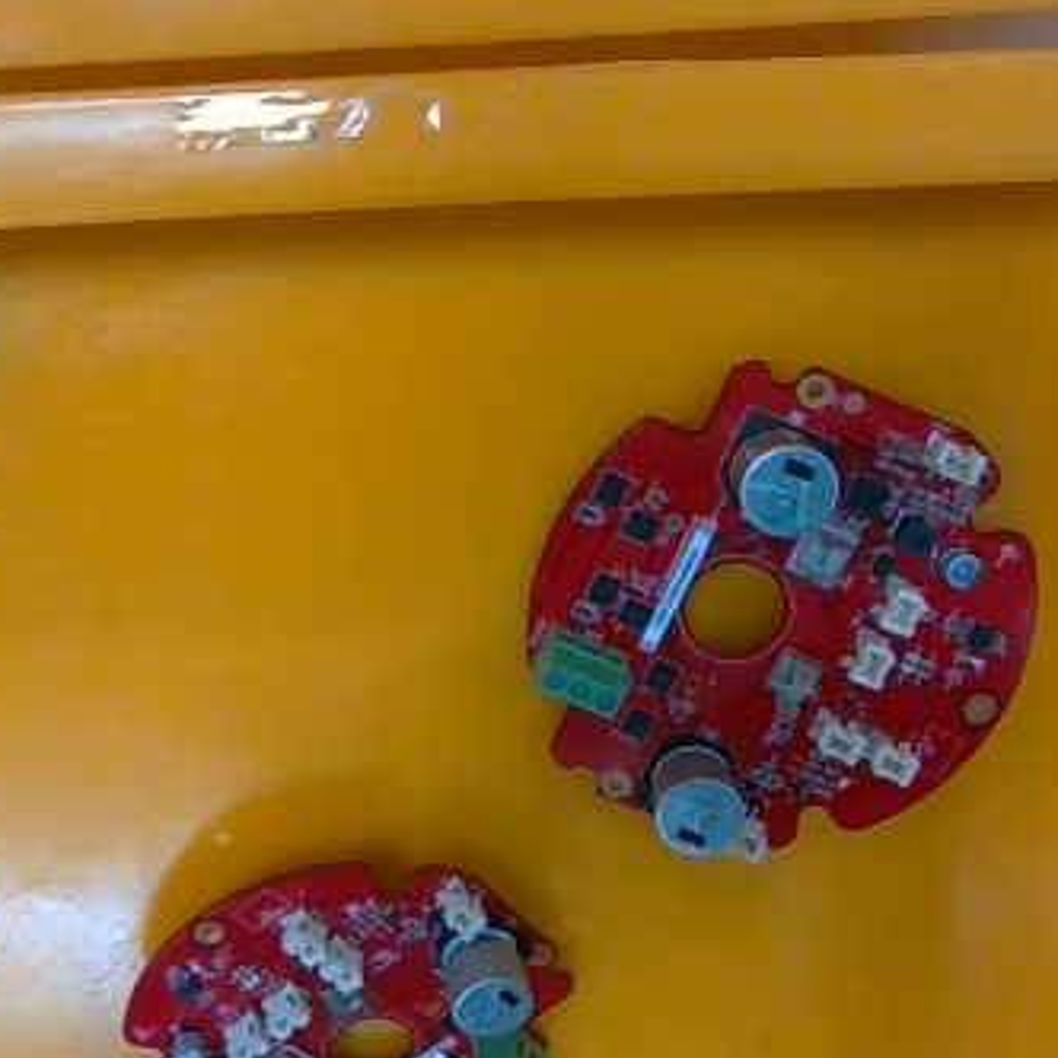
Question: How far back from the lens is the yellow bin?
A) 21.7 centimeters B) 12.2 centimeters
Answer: A

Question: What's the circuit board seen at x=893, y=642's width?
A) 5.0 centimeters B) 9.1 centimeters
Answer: B

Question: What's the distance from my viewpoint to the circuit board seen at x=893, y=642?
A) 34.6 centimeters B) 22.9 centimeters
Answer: B

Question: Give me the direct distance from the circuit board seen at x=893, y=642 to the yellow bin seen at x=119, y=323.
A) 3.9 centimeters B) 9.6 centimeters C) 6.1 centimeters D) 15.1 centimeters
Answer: D

